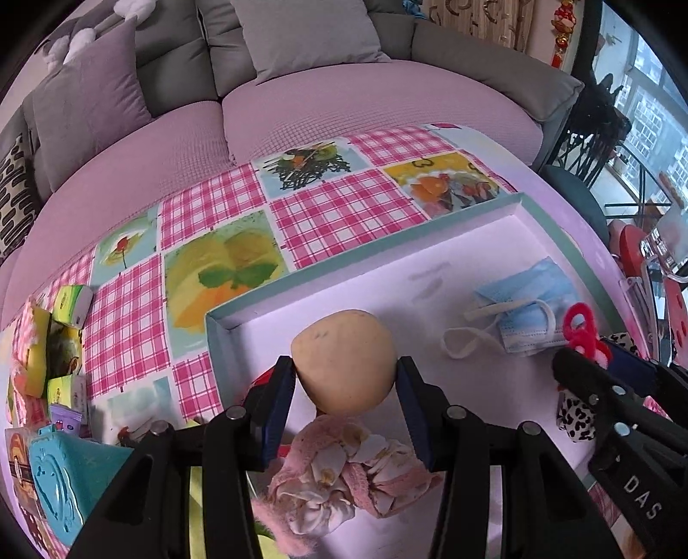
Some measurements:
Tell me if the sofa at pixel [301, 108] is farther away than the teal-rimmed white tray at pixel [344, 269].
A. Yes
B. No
A

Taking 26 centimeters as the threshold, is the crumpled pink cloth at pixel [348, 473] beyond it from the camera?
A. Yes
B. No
B

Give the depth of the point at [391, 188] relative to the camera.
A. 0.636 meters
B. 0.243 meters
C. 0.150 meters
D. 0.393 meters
B

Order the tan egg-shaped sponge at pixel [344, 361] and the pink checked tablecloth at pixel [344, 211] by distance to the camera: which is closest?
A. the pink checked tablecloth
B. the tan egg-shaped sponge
B

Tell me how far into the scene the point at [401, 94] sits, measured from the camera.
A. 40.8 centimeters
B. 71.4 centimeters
A

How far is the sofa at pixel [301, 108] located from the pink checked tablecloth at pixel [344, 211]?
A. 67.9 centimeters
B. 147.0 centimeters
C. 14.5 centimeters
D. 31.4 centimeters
D

